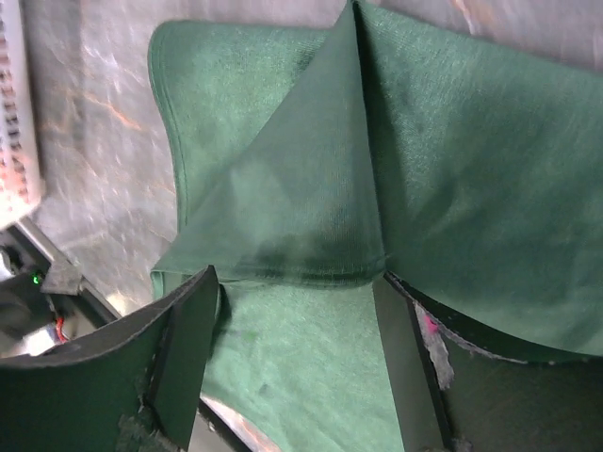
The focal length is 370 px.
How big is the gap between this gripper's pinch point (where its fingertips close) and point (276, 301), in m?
0.05

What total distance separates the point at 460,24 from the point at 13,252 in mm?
474

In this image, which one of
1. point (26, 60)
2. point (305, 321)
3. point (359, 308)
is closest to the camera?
point (359, 308)

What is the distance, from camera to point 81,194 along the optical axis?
0.28 m

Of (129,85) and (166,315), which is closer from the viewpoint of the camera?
(166,315)

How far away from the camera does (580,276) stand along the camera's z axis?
108 mm

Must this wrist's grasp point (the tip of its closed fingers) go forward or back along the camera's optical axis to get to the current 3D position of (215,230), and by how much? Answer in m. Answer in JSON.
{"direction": "forward", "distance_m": 0.030}

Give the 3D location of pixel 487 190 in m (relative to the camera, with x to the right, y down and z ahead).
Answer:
(0.060, -0.012, 0.117)

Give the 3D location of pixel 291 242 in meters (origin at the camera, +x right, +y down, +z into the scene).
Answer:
(-0.003, 0.006, 0.152)

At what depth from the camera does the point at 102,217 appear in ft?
0.91

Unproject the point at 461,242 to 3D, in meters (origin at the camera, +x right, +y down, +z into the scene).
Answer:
(0.056, 0.005, 0.126)

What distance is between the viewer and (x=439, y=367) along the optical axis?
0.08 meters

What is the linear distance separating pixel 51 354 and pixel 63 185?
276 millimetres

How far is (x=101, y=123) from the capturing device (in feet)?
0.77

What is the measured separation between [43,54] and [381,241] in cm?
25.9

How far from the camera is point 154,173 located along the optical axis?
220 millimetres

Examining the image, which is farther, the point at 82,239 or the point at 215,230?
the point at 82,239

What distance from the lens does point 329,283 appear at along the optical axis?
0.15m

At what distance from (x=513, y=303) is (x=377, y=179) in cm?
6.2

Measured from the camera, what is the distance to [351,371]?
0.575 feet

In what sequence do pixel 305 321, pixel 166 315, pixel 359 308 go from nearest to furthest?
pixel 166 315 < pixel 359 308 < pixel 305 321

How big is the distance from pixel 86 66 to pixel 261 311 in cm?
18.2

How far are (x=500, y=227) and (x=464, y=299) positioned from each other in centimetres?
3.1

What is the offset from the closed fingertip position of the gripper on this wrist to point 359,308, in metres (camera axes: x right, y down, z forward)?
(0.028, 0.015, 0.012)

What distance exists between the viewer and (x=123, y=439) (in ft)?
0.23

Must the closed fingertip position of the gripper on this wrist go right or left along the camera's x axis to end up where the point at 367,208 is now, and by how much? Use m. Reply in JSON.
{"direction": "right", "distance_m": 0.027}

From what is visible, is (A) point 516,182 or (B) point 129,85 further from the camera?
(B) point 129,85
